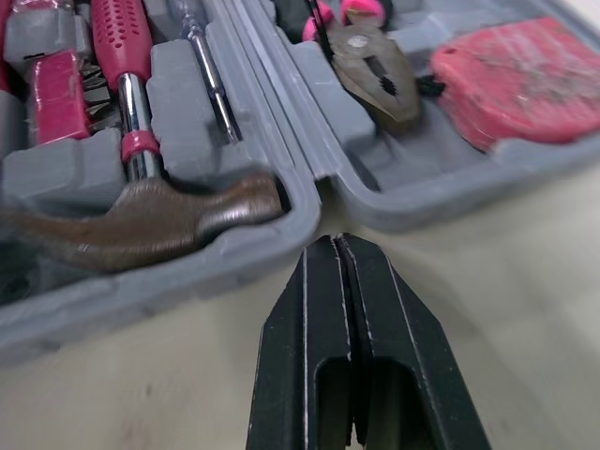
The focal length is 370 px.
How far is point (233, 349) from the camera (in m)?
0.104
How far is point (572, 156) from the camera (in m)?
0.112
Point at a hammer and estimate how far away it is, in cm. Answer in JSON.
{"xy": [155, 224], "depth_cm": 10.2}
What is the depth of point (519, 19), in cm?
15.7
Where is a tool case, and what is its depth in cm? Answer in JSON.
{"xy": [307, 133], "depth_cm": 11.9}
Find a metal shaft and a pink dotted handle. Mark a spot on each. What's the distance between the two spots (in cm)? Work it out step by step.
Metal shaft: at (144, 164), depth: about 11.4 cm
Pink dotted handle: at (122, 33), depth: about 14.3 cm
Offset across the image: about 6.0 cm
Depth offset = 14.3 - 11.4 = 2.9 cm
Distance = sqrt(offset across the image^2 + depth offset^2) = sqrt(6.0^2 + 2.9^2) = 6.7 cm
